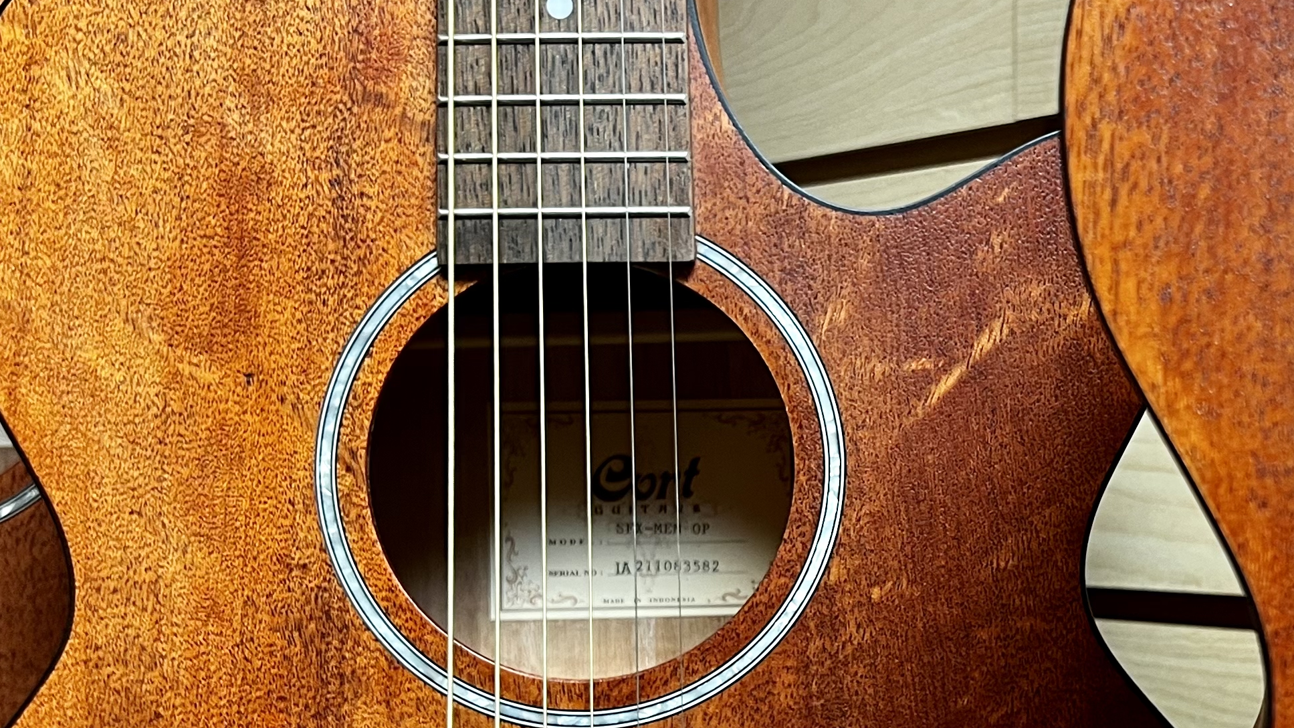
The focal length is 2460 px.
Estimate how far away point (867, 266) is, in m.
0.54
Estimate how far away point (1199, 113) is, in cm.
40.6
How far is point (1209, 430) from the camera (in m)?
0.41
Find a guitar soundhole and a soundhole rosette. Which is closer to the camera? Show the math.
Guitar soundhole: at (605, 482), depth ≈ 59.3 cm
Soundhole rosette: at (554, 711), depth ≈ 52.8 cm
Compare the depths: 52.8 < 59.3
Answer: soundhole rosette
